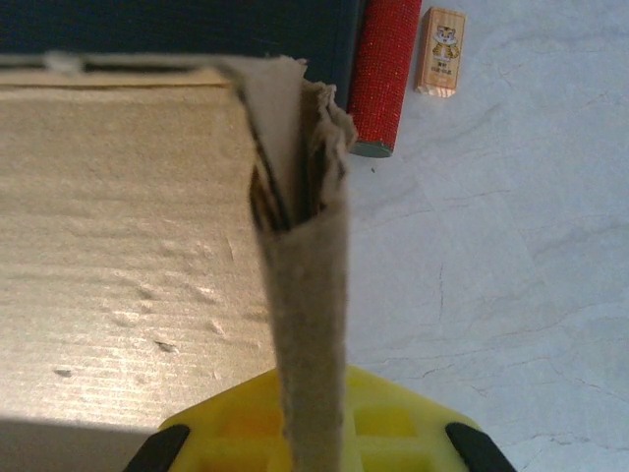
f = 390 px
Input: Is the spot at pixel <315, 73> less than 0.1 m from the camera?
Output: no
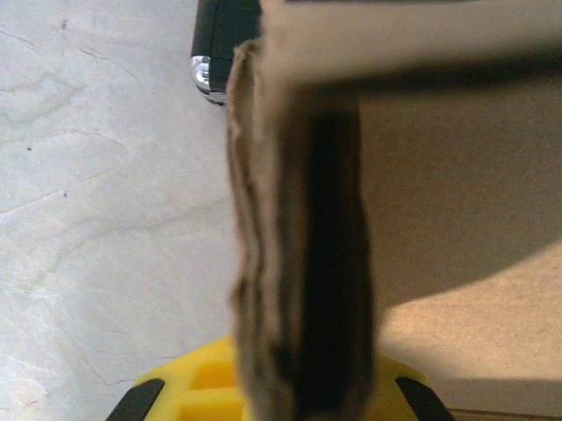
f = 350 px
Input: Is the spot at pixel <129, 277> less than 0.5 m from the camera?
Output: yes
